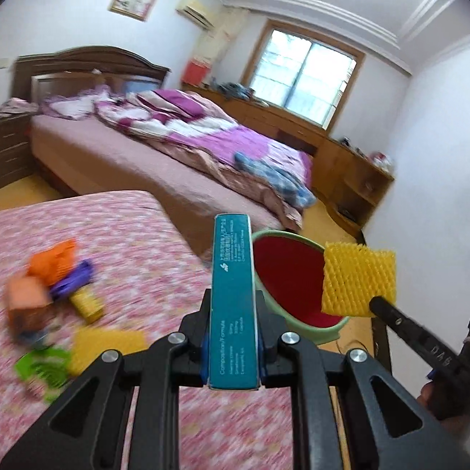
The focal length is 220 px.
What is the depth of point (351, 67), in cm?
222.2
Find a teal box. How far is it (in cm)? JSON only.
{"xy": [234, 369], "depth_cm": 7.1}
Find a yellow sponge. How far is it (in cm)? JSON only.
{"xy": [358, 273], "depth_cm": 19.5}
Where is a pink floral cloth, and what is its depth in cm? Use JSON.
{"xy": [149, 280], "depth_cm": 28.7}
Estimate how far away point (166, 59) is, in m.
2.145
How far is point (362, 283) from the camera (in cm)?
19.0
